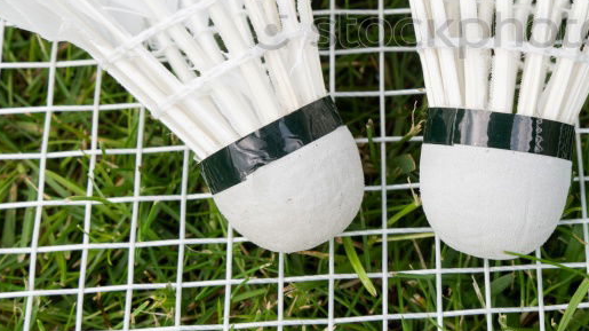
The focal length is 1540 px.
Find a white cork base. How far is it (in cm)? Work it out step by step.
Location: (299, 196)
Edge pixels: (233, 228), (361, 164)
Apparent span = sqrt((361 - 233)^2 + (228 - 164)^2) = 143 px
Real span: about 2.4 cm
Distance from the camera = focal length * real span / apparent span = 1540 * 2.4 / 143 = 25.8 cm
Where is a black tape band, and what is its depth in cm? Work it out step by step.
Location: (499, 132)
Edge pixels: (427, 123), (573, 140)
Apparent span = sqrt((573 - 427)^2 + (140 - 123)^2) = 147 px
Real span: about 2.5 cm
Distance from the camera = focal length * real span / apparent span = 1540 * 2.5 / 147 = 26.2 cm
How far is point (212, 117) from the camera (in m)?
0.26
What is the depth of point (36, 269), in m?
0.30
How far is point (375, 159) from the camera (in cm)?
29.7
